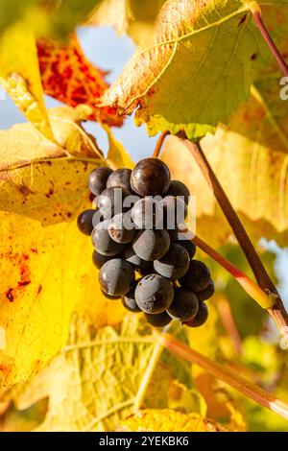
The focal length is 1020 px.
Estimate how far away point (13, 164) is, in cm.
42.4
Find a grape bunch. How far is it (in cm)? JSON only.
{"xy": [145, 244], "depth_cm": 37.7}
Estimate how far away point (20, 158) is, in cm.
42.8
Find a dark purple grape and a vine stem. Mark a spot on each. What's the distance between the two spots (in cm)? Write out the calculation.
Dark purple grape: pixel (150, 178), depth ≈ 38.4 cm
Vine stem: pixel (237, 274), depth ≈ 40.0 cm
Difference across the image ≈ 5.1 cm
Depth difference = 40.0 - 38.4 = 1.6 cm
Distance = sqrt(difference across the image^2 + depth difference^2) = sqrt(5.1^2 + 1.6^2) = 5.3 cm
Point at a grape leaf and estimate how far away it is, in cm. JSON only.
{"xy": [104, 379], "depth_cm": 54.0}
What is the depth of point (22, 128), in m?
0.45
